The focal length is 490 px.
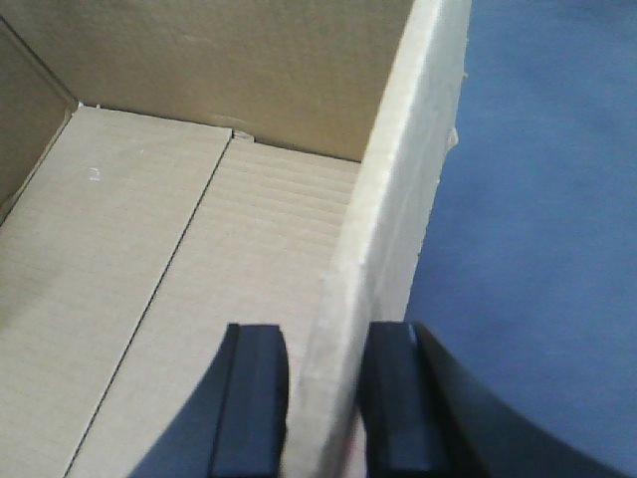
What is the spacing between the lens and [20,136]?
0.365 m

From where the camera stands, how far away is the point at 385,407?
0.271ft

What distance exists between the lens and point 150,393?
28.8 centimetres

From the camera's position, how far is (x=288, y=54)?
0.879 feet

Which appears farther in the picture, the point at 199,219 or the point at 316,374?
the point at 199,219

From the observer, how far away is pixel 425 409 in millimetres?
82

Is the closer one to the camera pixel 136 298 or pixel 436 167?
pixel 436 167

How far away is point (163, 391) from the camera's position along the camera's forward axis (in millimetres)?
288

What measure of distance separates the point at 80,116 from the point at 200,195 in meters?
0.136

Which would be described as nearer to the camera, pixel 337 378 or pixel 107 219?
pixel 337 378

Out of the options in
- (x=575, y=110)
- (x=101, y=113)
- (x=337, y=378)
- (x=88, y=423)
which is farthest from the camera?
(x=575, y=110)

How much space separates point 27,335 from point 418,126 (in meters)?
0.310

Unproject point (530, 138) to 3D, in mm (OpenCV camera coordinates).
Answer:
(252, -100, 590)

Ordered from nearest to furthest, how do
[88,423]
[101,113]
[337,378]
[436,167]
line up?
[337,378]
[436,167]
[88,423]
[101,113]

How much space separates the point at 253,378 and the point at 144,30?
0.269 metres

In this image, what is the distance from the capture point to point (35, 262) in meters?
0.346

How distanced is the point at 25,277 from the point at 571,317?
467mm

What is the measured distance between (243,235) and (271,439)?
25.7cm

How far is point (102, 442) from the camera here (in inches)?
11.05

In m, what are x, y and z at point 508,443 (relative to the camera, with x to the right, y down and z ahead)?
(0.025, 0.029, 0.067)

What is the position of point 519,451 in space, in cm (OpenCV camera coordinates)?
(2.6, 3.0, 6.5)

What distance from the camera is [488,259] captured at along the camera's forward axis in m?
0.515

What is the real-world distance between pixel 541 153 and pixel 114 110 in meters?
0.460
